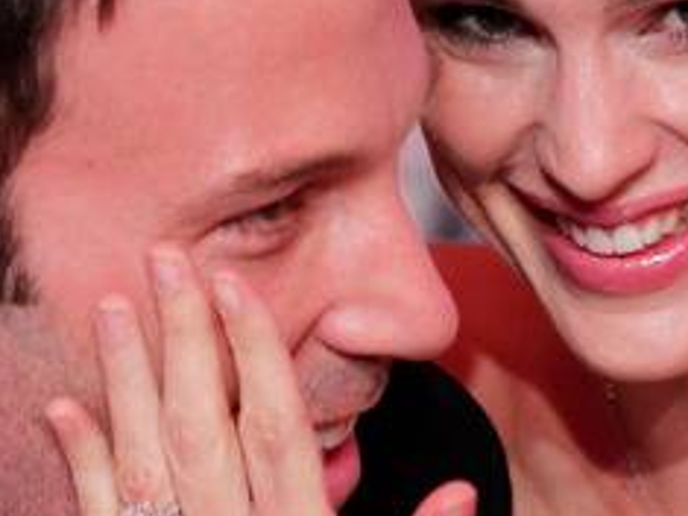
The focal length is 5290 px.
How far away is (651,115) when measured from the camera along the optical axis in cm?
425

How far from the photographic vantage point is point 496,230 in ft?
15.2

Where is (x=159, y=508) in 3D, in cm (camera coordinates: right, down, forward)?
(-14, 19, 391)

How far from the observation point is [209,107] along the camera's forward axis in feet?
12.6

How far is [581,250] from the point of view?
451 centimetres

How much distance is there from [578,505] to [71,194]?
1.42 meters

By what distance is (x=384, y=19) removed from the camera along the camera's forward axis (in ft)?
13.1

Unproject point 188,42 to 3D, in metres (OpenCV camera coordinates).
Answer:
(-0.11, -0.16, 3.82)

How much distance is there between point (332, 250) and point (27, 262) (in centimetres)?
23

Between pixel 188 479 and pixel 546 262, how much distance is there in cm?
82

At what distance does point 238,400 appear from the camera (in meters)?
4.02

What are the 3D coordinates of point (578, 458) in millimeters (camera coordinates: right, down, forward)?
(232, 199, 5243)

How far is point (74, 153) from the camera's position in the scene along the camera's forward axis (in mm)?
3880

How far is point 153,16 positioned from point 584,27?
1.56 feet

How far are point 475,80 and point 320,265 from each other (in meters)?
0.44

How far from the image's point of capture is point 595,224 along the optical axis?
4.45 metres

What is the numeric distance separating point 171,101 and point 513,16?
1.80 feet

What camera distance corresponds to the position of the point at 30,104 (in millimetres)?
3861
